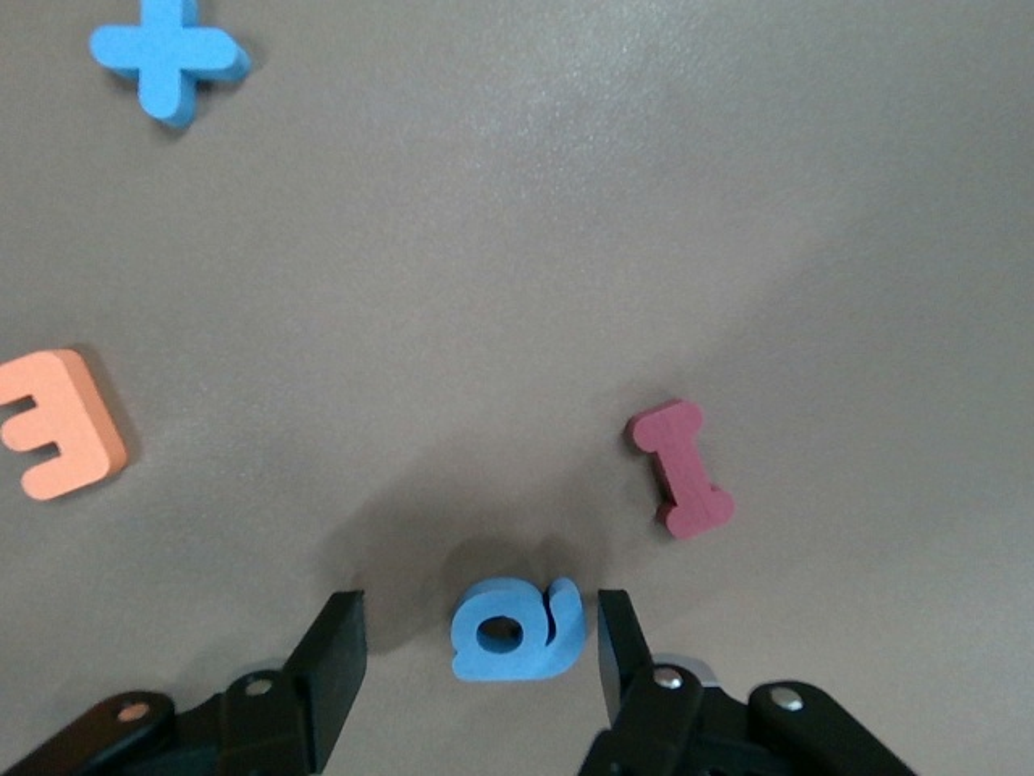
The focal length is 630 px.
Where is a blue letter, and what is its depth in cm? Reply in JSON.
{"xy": [524, 629], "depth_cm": 15.0}
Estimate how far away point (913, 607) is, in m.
0.166
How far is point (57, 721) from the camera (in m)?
0.156
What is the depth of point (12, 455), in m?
0.148
